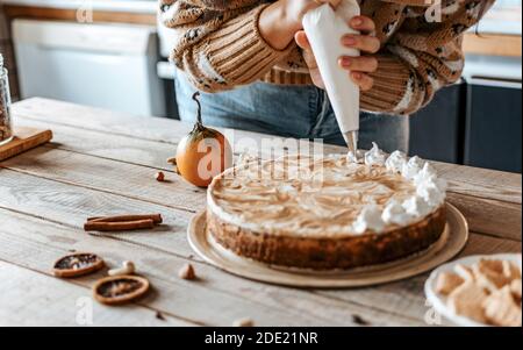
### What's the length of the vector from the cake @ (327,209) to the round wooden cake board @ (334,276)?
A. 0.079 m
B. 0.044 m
A. 0.079 m

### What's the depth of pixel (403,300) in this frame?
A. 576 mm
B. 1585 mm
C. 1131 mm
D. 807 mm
C. 1131 mm

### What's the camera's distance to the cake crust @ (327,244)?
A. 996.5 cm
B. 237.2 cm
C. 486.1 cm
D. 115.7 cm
D. 115.7 cm

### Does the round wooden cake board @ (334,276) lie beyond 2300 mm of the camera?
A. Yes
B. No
B. No

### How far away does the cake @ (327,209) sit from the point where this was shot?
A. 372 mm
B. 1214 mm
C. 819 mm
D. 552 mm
B. 1214 mm

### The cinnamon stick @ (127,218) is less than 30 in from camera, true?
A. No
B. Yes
A. No

